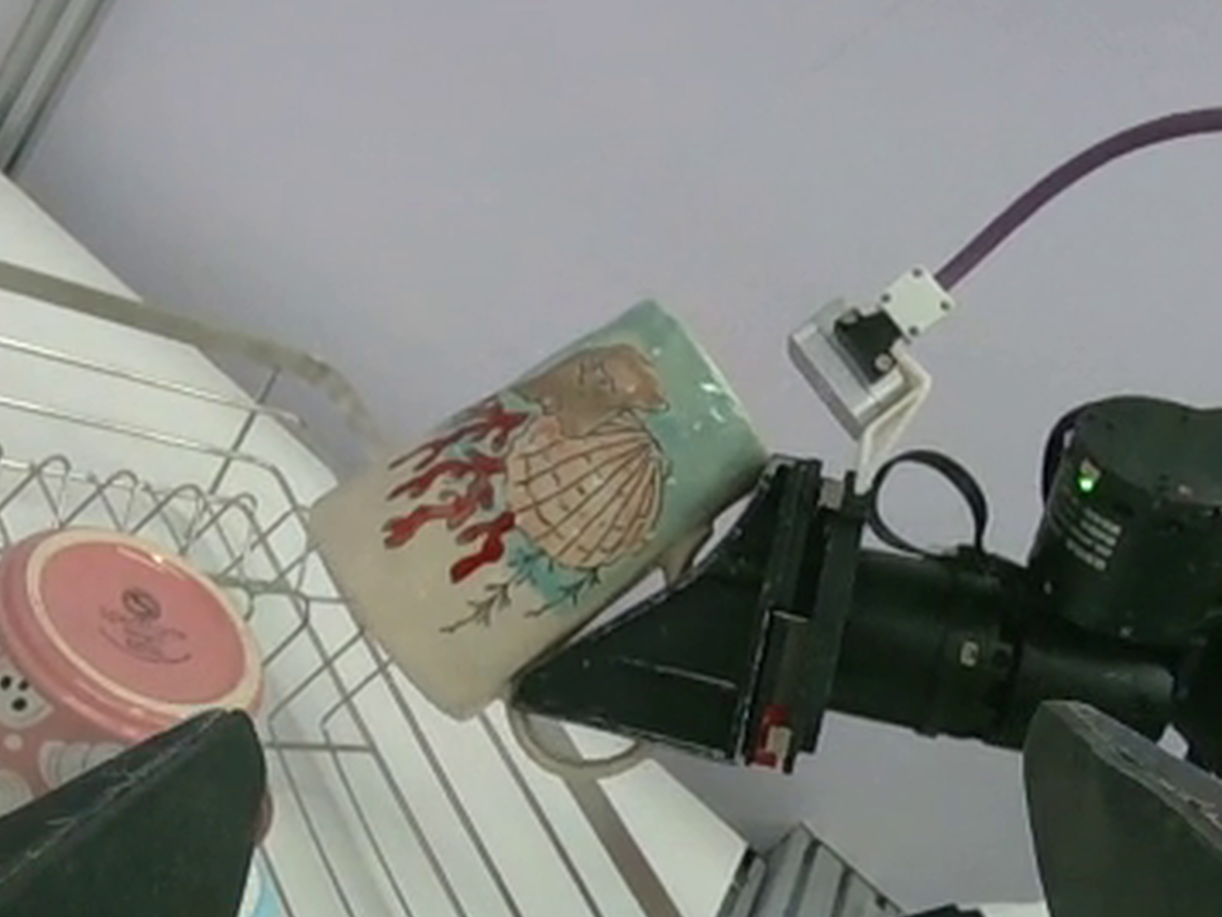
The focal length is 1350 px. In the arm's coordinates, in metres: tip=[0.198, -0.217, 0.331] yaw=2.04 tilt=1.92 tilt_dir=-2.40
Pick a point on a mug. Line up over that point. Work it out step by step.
Mug: pixel (478, 547)
Where the gripper would land: below the image
Error right in the image ≈ 0.009 m
Error up in the image ≈ 0.258 m
Image right, in the arm's axes = (cos(yaw), sin(yaw)) = (cos(2.04), sin(2.04)) = (-0.452, 0.892)
Image up, in the arm's axes = (-sin(yaw), cos(yaw)) = (-0.892, -0.452)
Move = error right × image right + error up × image up = 0.009 × (-0.452, 0.892) + 0.258 × (-0.892, -0.452) = (-0.234, -0.109) m
Target = tip + move = (0.198, -0.217) + (-0.234, -0.109) = (-0.036, -0.326) m
Distance to move = √((-0.234)² + (-0.109)²) = 0.258 m
Lined up to begin with (within 0.02 m)? 0.258 ≥ 0.02, so no
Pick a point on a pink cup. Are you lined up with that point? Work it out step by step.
Pink cup: pixel (97, 637)
Where the gripper would land: below the image
Error right in the image ≈ -0.073 m
Error up in the image ≈ 0.206 m
Image right, in the arm's axes = (cos(yaw), sin(yaw)) = (cos(2.04), sin(2.04)) = (-0.452, 0.892)
Image up, in the arm's axes = (-sin(yaw), cos(yaw)) = (-0.892, -0.452)
Move = error right × image right + error up × image up = -0.073 × (-0.452, 0.892) + 0.206 × (-0.892, -0.452) = (-0.151, -0.158) m
Target = tip + move = (0.198, -0.217) + (-0.151, -0.158) = (0.047, -0.375) m
Distance to move = √((-0.151)² + (-0.158)²) = 0.219 m
Lined up (within 0.02 m)? 0.219 ≥ 0.02, so no
